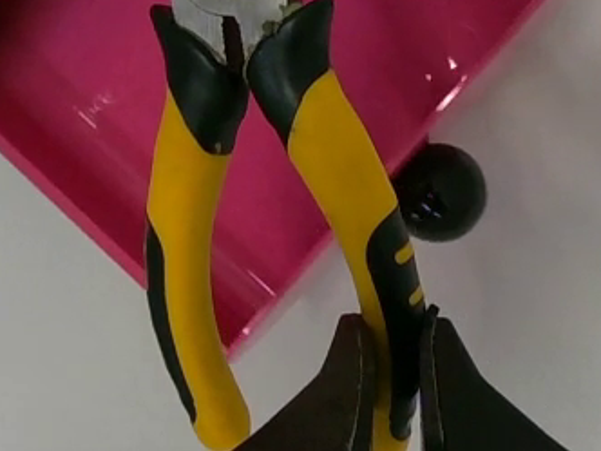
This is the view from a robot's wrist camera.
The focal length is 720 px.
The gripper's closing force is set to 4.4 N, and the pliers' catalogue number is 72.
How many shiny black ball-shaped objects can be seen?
There is one shiny black ball-shaped object.
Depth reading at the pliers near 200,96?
The camera is 128 mm from the pliers near 200,96.
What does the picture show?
It shows a dark gripper holding yellow and black pliers above a pink tray-like object, with a shiny black round object nearby on a pale surface.
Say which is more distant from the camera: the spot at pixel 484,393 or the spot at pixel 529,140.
The more distant is the spot at pixel 529,140.
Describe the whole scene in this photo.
A pair of pliers with yellow and black handles is held by dark gripper fingers at the bottom of the view. Behind the pliers is a glossy pink tray-like object on a pale surface. A shiny black ball-shaped object sits beside the pink object's edge.
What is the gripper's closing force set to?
4.4 N
